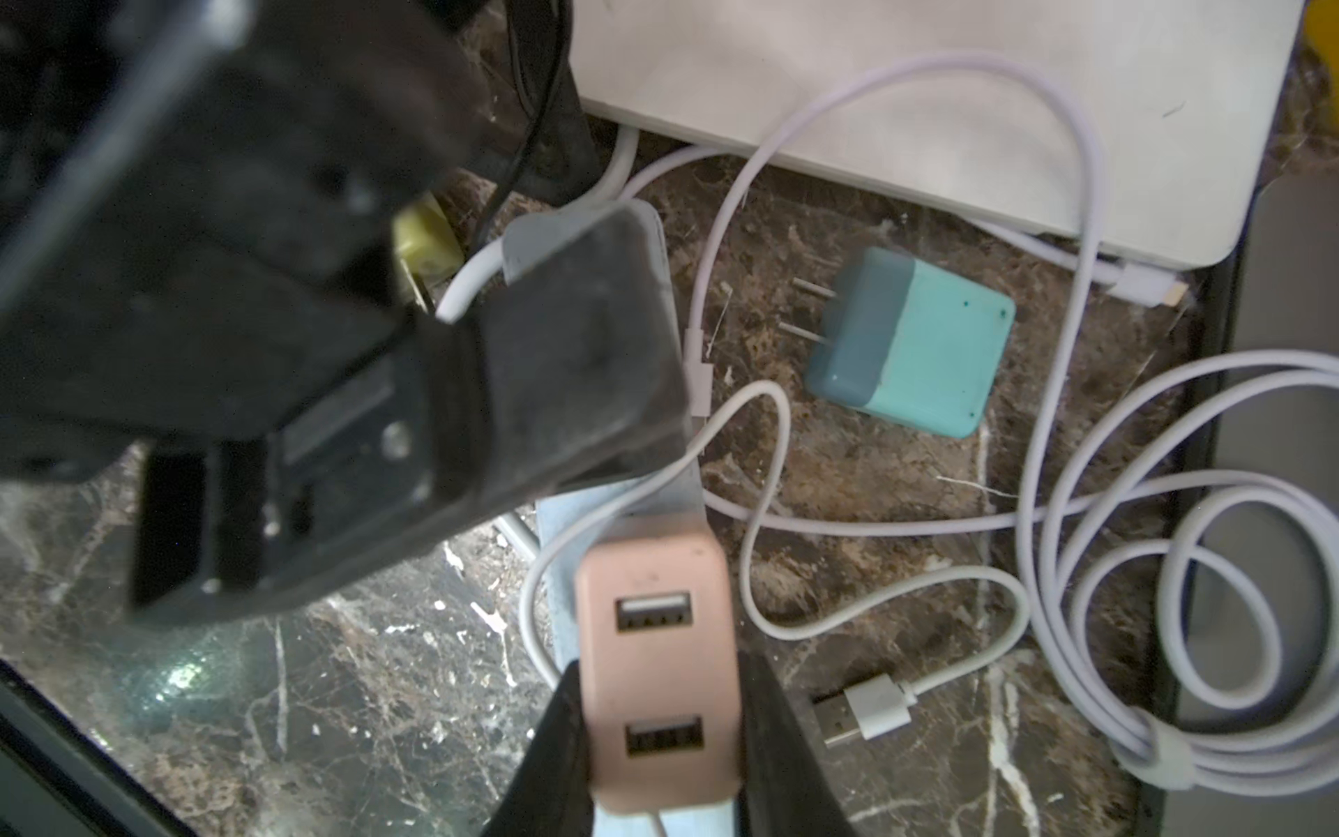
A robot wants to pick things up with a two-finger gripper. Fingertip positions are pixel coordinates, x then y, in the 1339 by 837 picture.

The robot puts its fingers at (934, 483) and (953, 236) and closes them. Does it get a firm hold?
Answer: Yes

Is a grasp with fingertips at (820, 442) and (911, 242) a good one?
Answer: Yes

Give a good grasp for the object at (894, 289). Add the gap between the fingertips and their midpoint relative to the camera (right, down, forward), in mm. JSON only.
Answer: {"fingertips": [[842, 448], [905, 241]], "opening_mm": 64, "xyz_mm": [67, -21, 150]}

